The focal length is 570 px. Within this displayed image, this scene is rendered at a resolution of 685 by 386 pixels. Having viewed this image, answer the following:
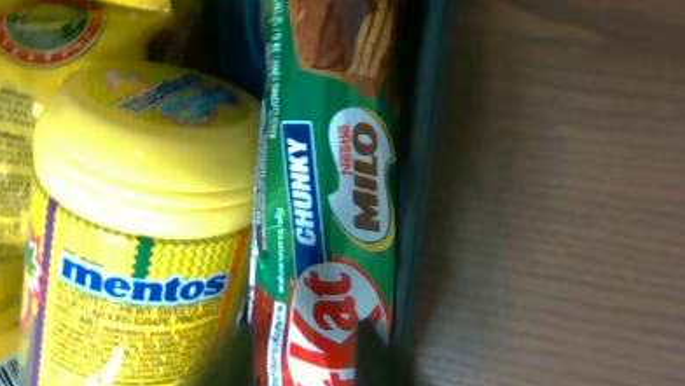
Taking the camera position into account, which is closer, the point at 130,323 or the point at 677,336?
the point at 130,323

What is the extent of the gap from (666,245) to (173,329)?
15.0 cm

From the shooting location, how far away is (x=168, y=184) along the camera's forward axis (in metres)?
0.123

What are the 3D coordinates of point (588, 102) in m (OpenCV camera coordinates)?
(0.074, -0.028, 0.177)

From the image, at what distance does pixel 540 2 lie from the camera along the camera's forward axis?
0.171 m

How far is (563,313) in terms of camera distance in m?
0.196

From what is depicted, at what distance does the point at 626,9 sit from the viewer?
16.8 cm

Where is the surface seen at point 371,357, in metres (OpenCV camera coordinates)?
(0.004, 0.023, 0.082)

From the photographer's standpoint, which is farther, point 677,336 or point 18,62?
point 677,336

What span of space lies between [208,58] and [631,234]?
0.462 feet

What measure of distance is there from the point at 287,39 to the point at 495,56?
0.295 ft

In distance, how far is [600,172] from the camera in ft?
0.596

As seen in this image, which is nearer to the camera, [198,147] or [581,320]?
[198,147]

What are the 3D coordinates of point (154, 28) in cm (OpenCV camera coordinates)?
(-5.1, -4.5, 14.8)

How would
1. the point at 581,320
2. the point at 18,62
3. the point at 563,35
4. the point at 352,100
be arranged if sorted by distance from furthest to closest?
the point at 581,320, the point at 563,35, the point at 18,62, the point at 352,100

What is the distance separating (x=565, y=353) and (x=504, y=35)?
4.24 inches

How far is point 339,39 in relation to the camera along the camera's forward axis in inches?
4.33

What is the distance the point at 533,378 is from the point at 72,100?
0.563 feet

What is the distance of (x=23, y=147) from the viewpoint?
140mm

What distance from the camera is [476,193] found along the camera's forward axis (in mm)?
189

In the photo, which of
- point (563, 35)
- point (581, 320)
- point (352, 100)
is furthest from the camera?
point (581, 320)

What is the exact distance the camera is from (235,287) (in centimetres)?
13.6

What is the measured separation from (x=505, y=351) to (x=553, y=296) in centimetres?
2.6
